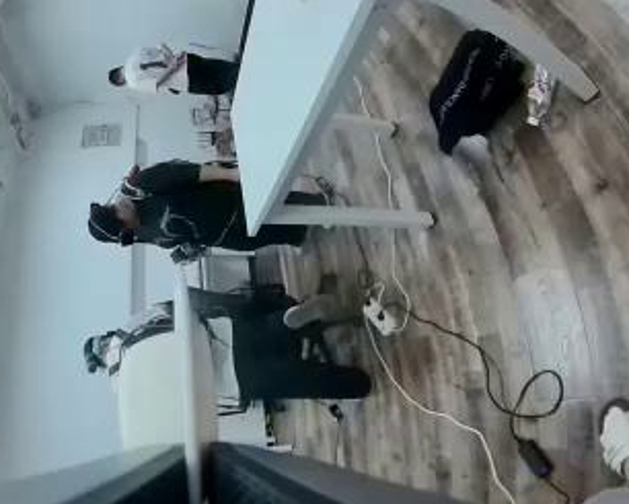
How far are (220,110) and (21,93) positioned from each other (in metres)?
2.612

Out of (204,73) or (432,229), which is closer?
(432,229)

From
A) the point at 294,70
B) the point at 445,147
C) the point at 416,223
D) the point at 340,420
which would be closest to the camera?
the point at 294,70

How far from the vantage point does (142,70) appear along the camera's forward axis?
7.376ft

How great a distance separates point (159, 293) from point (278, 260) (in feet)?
3.912

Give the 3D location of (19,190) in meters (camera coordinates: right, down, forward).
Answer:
(-3.238, -0.853, 2.474)

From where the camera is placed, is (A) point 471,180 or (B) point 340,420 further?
(B) point 340,420

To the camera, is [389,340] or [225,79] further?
[225,79]

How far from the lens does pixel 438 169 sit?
1255 millimetres

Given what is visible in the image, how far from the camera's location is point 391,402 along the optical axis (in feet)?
4.643

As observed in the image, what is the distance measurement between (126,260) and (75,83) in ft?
8.586

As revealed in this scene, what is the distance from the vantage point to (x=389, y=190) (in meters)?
1.524

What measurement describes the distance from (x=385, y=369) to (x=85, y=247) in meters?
2.902

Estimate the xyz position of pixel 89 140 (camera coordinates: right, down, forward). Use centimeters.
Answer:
(-265.9, -151.1, 311.2)

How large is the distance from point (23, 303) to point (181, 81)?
2.610 metres

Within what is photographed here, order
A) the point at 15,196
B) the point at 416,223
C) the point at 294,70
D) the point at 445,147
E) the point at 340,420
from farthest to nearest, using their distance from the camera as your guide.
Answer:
the point at 15,196, the point at 340,420, the point at 416,223, the point at 445,147, the point at 294,70

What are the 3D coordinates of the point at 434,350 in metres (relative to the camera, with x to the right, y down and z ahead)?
(0.488, 0.371, 1.240)

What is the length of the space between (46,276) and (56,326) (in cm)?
54.8

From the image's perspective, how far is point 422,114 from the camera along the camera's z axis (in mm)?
1303

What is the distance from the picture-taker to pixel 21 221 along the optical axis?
235.2 cm

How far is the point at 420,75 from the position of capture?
1.282m

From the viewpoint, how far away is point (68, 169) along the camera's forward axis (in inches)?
111.76

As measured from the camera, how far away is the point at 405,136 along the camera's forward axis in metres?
1.400
